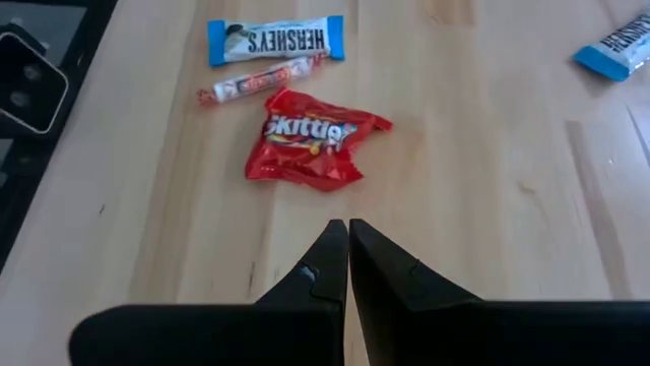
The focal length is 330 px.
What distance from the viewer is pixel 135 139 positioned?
205 mm

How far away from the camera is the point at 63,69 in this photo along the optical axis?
0.224 metres

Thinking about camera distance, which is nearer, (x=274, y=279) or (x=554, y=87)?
(x=274, y=279)

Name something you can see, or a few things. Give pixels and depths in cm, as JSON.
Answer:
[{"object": "thin pinkish stick", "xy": [259, 81], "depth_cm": 20.9}]

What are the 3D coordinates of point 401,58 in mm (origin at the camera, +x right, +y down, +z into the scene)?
(55, -84, 229)

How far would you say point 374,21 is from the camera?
24.3 cm

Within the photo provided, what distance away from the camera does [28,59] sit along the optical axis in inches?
7.20

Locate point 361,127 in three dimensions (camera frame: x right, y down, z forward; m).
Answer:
(0.023, -0.031, 0.193)

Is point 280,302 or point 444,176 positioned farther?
point 444,176

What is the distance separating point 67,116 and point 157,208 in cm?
9.3

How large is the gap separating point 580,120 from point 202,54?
0.834 feet

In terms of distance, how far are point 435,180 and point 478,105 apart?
64 mm

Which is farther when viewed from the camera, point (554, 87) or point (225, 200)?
point (554, 87)

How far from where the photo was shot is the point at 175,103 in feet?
0.707

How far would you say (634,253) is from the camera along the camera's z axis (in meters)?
0.174

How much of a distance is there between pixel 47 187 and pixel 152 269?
0.086m

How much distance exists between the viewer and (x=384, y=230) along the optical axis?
18.1 centimetres

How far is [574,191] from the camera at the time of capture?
18.9cm
